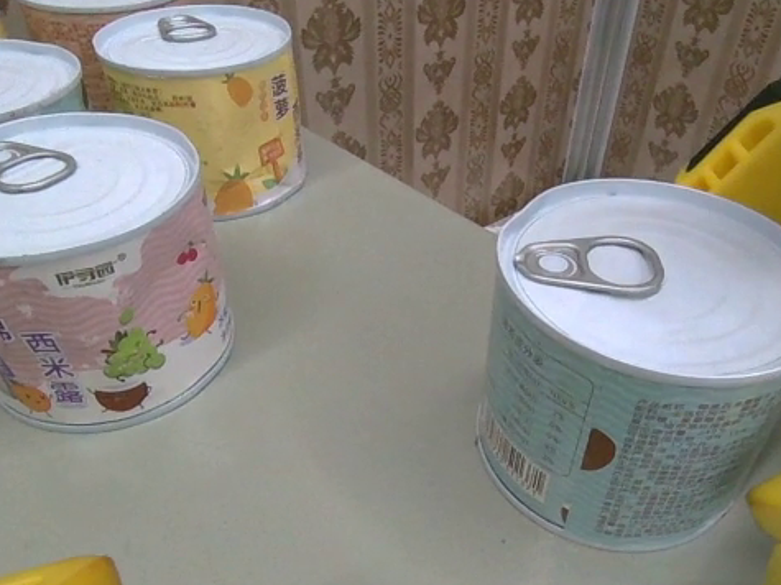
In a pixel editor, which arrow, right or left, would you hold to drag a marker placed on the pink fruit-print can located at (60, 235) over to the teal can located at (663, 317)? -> right
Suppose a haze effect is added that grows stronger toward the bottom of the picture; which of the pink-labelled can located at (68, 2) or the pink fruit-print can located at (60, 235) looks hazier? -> the pink fruit-print can
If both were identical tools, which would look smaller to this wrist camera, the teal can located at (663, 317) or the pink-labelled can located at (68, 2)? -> the pink-labelled can
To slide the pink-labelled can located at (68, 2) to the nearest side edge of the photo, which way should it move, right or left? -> left
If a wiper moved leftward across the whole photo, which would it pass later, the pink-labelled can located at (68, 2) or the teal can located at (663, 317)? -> the pink-labelled can
